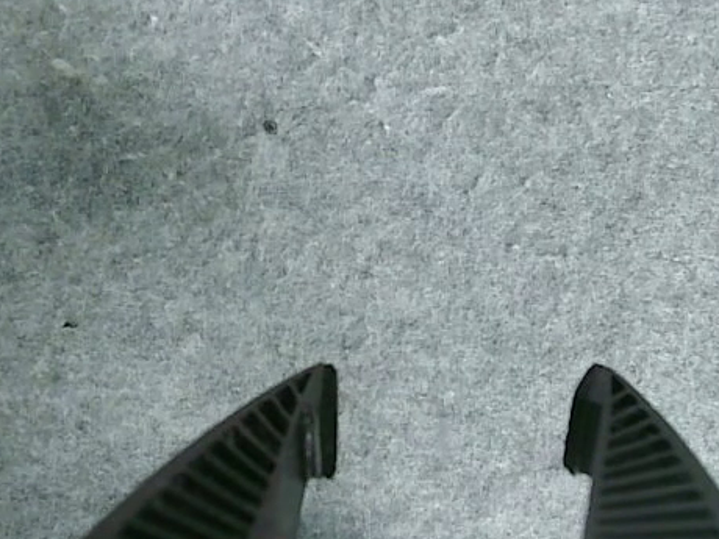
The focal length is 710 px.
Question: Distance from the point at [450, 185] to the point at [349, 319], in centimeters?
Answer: ~6.5 centimeters.

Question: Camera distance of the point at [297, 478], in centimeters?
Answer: ~11.5 centimeters.

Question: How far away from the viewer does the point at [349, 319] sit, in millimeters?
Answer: ~275 millimeters.

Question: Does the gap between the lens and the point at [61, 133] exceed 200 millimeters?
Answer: Yes.

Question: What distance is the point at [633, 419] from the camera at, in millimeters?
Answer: ~108 millimeters.

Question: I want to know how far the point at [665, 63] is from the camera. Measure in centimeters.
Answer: ~26.6 centimeters.

